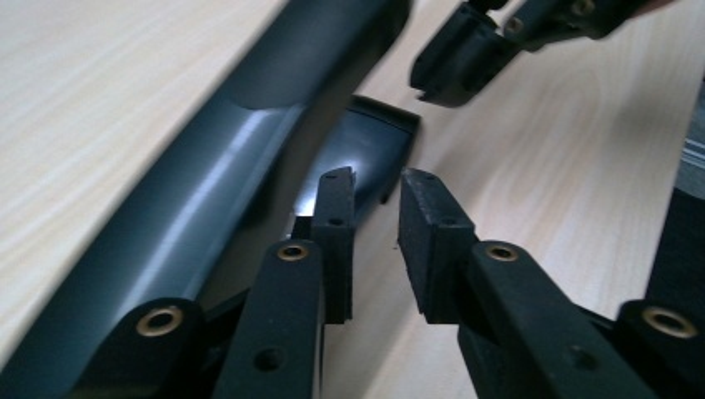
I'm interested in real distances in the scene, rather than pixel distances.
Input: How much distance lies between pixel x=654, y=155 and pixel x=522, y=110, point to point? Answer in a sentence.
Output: The real-world distance between pixel x=654, y=155 and pixel x=522, y=110 is approximately 0.07 m.
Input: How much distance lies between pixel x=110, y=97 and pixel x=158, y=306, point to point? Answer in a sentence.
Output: The real-world distance between pixel x=110, y=97 and pixel x=158, y=306 is approximately 0.22 m.
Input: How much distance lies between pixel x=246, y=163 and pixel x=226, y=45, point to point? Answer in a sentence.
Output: The real-world distance between pixel x=246, y=163 and pixel x=226, y=45 is approximately 0.20 m.
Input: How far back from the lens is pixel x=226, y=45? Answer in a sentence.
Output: The z-distance from the camera to pixel x=226, y=45 is 0.26 m.
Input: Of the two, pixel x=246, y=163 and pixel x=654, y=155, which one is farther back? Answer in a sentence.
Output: Measured from the camera, the farther of pixel x=246, y=163 and pixel x=654, y=155 is pixel x=654, y=155.
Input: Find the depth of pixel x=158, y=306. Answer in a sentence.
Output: From where the picture was taken, pixel x=158, y=306 is about 0.06 m away.
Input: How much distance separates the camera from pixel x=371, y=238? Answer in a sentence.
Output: The range from the camera to pixel x=371, y=238 is 0.17 m.
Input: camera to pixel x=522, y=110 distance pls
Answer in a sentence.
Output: The range from the camera to pixel x=522, y=110 is 0.21 m.
